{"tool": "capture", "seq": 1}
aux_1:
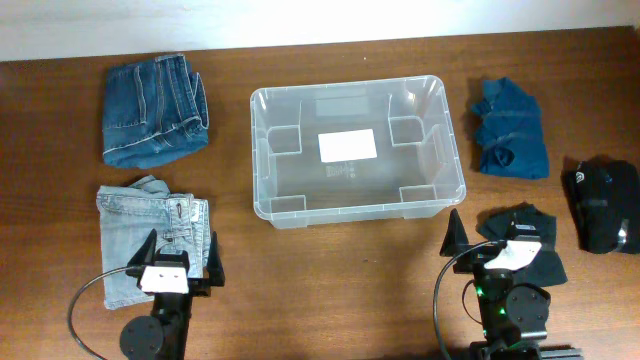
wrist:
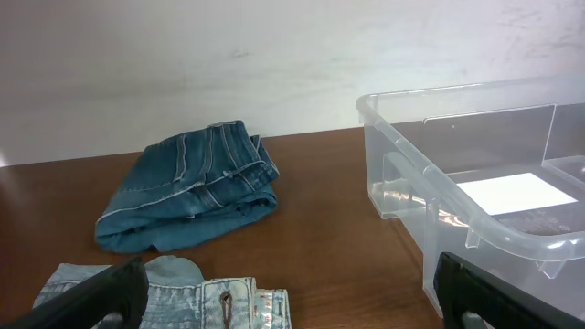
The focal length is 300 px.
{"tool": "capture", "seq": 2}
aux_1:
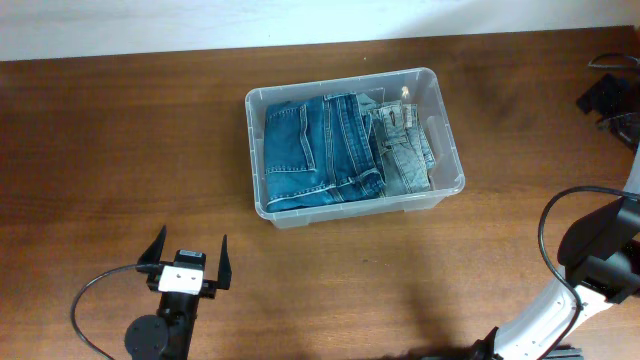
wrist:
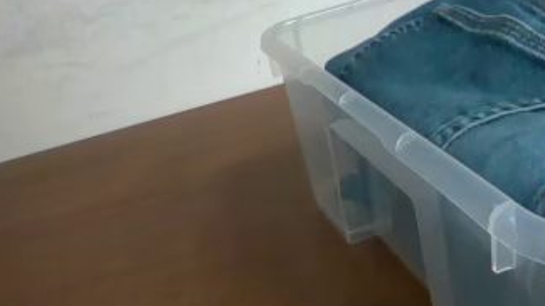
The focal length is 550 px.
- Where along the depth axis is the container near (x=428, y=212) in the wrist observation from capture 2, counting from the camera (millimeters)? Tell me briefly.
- 239 millimetres, roughly.
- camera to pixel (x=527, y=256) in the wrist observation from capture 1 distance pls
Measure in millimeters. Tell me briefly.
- 155 millimetres, roughly.
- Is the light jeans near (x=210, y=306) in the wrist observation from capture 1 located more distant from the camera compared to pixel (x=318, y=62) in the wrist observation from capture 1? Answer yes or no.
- No
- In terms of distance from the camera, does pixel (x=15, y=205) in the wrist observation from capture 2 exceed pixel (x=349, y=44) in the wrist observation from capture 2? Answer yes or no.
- Yes
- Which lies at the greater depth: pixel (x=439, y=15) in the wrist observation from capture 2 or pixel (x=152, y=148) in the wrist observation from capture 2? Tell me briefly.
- Pixel (x=152, y=148) in the wrist observation from capture 2 is farther.
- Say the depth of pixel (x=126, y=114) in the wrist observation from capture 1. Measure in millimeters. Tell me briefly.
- 553 millimetres, roughly.
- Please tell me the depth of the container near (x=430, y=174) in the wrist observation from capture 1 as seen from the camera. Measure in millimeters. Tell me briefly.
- Close to 214 millimetres.
